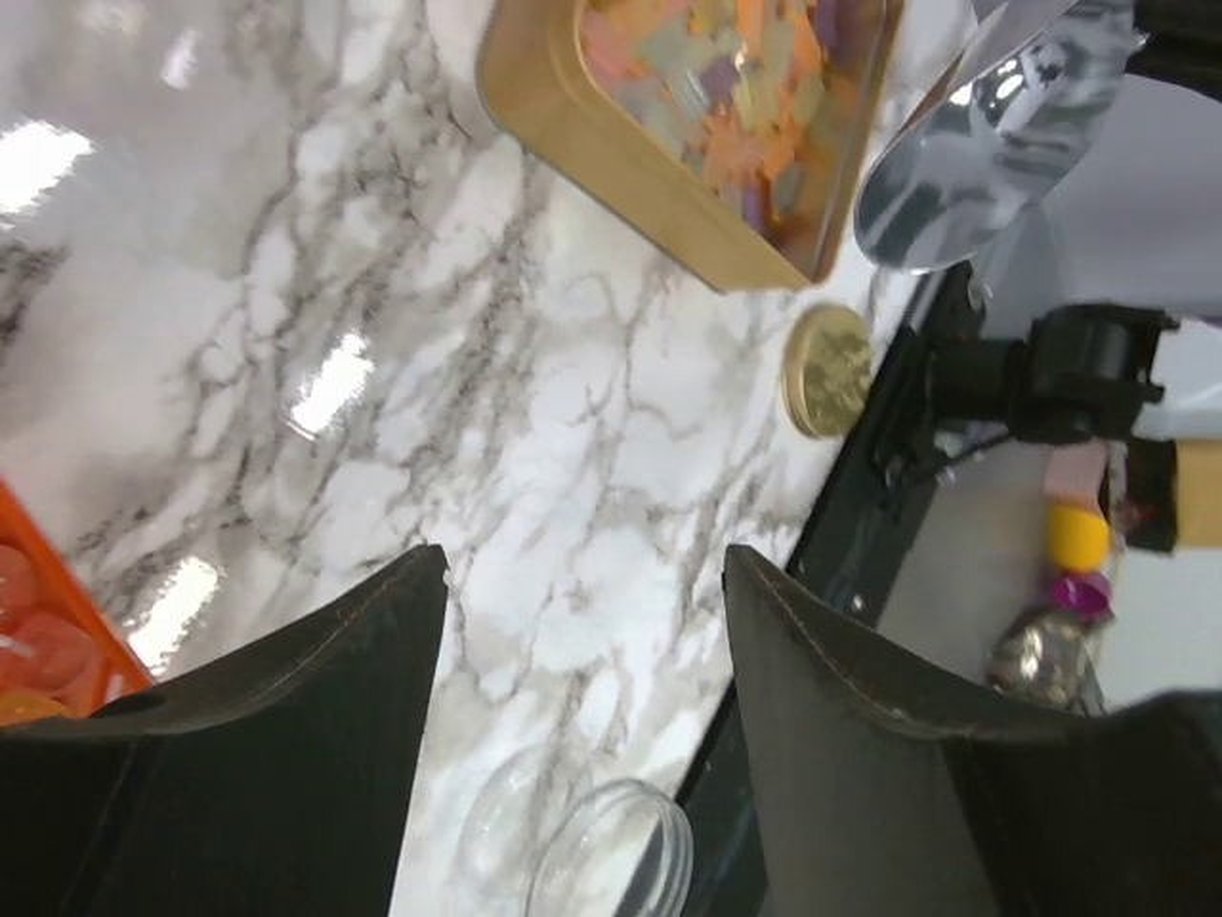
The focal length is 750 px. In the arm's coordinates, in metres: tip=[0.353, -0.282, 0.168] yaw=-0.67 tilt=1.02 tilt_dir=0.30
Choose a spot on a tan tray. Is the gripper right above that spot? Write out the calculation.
Tan tray: pixel (537, 86)
Spot straight below the gripper: (307, 492)
Gap right in the image ≈ 0.073 m
Gap up in the image ≈ 0.142 m
Image right, in the arm's axes = (cos(yaw), sin(yaw)) = (cos(-0.67), sin(-0.67)) = (0.784, -0.621)
Image up, in the arm's axes = (-sin(yaw), cos(yaw)) = (0.621, 0.784)
Move = gap right × image right + gap up × image up = 0.073 × (0.784, -0.621) + 0.142 × (0.621, 0.784) = (0.145, 0.066) m
Goal = tip + move = (0.353, -0.282) + (0.145, 0.066) = (0.498, -0.216) m
Length of the move = √(0.145² + 0.066²) = 0.159 m
Lined up (within 0.02 m)? 0.159 ≥ 0.02, so no
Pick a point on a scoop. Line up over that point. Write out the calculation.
Scoop: pixel (1016, 113)
Spot straight below the gripper: (307, 492)
Gap right in the image ≈ 0.136 m
Gap up in the image ≈ 0.112 m
Image right, in the arm's axes = (cos(yaw), sin(yaw)) = (cos(-0.67), sin(-0.67)) = (0.784, -0.621)
Image up, in the arm's axes = (-sin(yaw), cos(yaw)) = (0.621, 0.784)
Move = gap right × image right + gap up × image up = 0.136 × (0.784, -0.621) + 0.112 × (0.621, 0.784) = (0.176, 0.003) m
Goal = tip + move = (0.353, -0.282) + (0.176, 0.003) = (0.529, -0.279) m
Length of the move = √(0.176² + 0.003²) = 0.176 m
Lined up before moving (within 0.02 m)? 0.176 ≥ 0.02, so no
